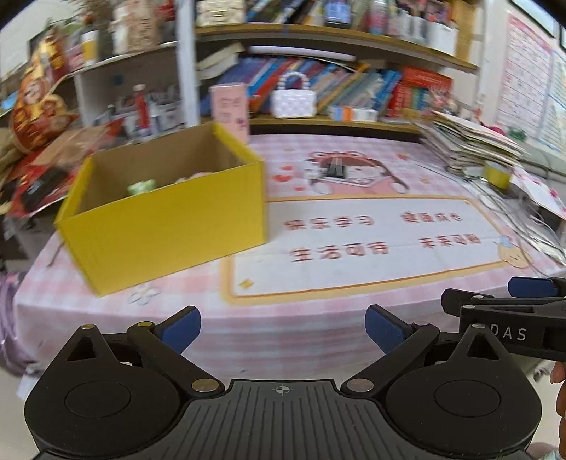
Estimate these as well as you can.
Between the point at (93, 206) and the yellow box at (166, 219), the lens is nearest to the yellow box at (166, 219).
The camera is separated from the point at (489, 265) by 33 centimetres.
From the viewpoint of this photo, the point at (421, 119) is 81 centimetres away.
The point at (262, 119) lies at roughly 71 centimetres from the camera.
